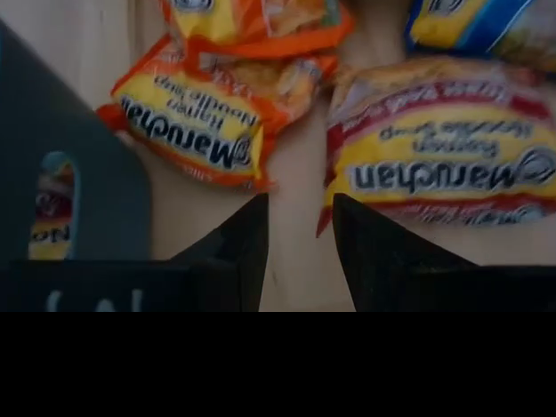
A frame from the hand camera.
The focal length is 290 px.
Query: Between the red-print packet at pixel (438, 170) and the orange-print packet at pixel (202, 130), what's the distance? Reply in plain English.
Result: The orange-print packet at pixel (202, 130) lies at a distance from the red-print packet at pixel (438, 170) of about 119 mm.
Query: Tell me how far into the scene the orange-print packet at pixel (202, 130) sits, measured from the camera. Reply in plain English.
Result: The z-distance from the camera to the orange-print packet at pixel (202, 130) is 155 mm.
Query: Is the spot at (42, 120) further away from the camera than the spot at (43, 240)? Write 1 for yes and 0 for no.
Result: 0
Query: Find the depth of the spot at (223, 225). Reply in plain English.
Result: The spot at (223, 225) sits 77 mm from the camera.
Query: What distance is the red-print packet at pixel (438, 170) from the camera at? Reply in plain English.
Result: The estimated depth of the red-print packet at pixel (438, 170) from the camera is 134 mm.
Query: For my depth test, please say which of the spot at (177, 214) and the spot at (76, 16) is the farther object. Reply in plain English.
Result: Of the spot at (177, 214) and the spot at (76, 16), the one sitting further away is the spot at (76, 16).
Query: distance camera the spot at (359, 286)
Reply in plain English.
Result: Measured from the camera, the spot at (359, 286) is 81 mm away.
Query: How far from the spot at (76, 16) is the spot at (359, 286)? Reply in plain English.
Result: The direct distance between the spot at (359, 286) and the spot at (76, 16) works out to 294 mm.
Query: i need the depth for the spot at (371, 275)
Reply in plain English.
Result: The distance between the lens and the spot at (371, 275) is 73 mm.
